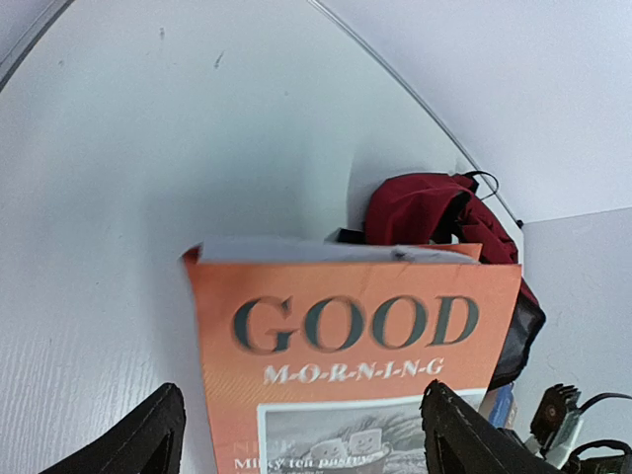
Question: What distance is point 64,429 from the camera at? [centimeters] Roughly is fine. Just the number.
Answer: 17

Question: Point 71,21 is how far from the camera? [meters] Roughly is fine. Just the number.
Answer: 0.20

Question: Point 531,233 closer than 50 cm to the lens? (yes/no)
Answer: No.

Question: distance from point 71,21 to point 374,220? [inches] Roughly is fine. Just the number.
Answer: 14

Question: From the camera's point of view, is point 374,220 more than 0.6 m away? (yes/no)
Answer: No.

